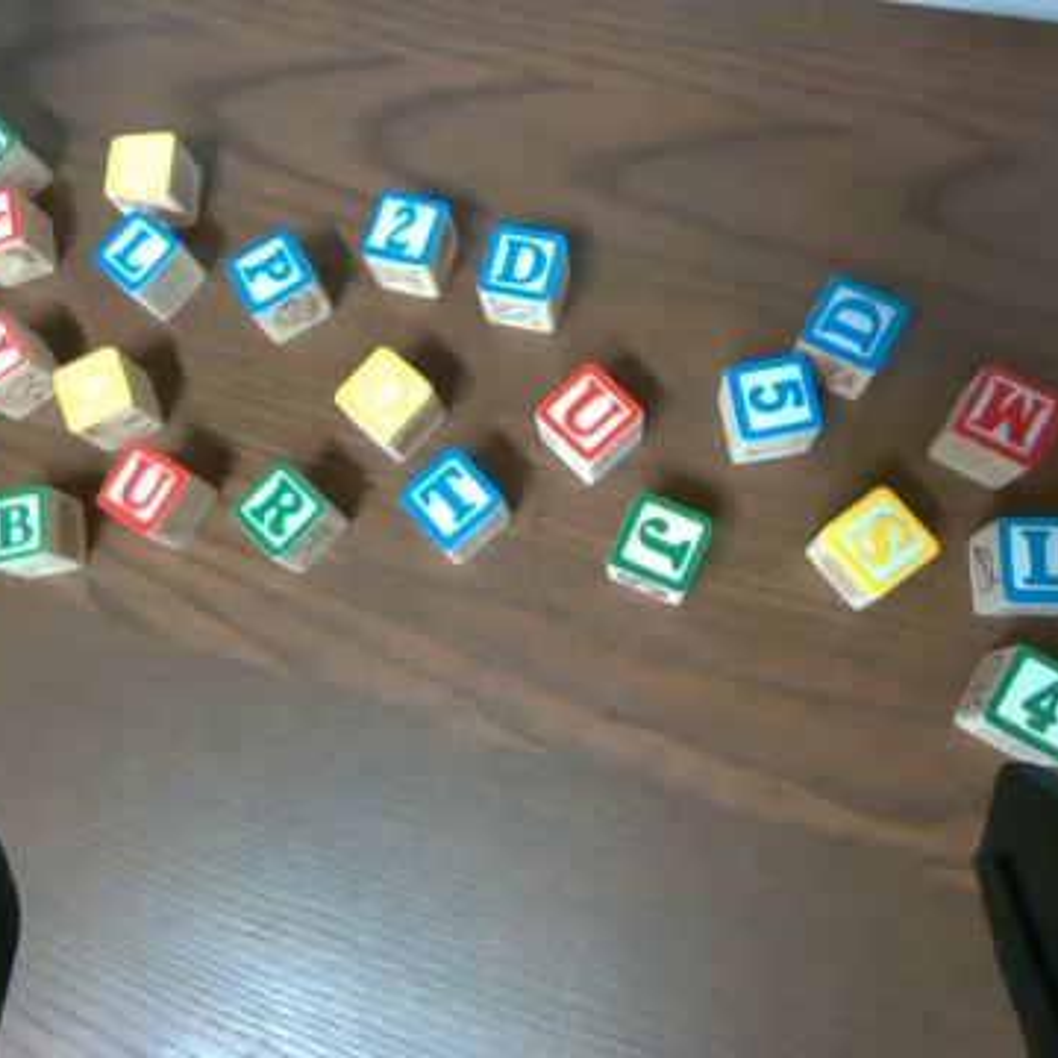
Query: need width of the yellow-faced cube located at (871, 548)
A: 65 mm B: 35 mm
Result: B
